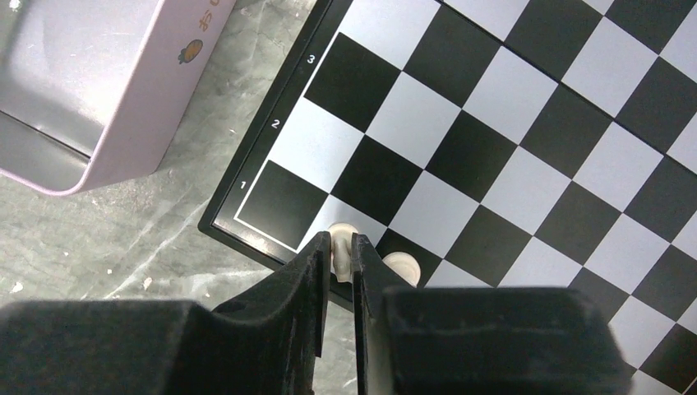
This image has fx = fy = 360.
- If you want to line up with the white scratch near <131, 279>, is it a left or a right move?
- Left
